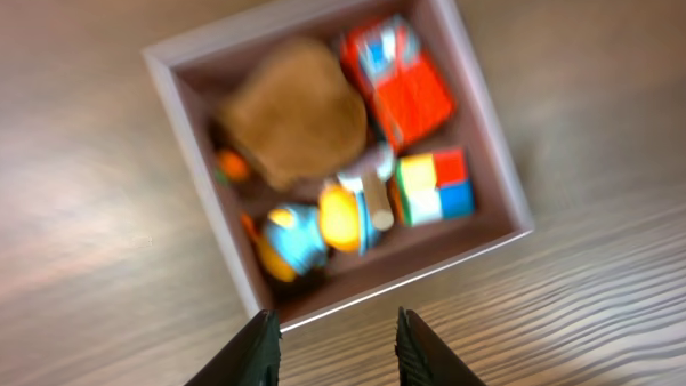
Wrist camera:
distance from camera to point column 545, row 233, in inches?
12.3 inches
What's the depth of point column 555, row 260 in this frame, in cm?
31.5 centimetres
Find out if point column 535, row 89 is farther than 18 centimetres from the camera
yes
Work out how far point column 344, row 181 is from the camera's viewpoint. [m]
0.271 metres
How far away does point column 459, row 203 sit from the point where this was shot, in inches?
10.2 inches
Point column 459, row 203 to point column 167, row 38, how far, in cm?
26.0 centimetres
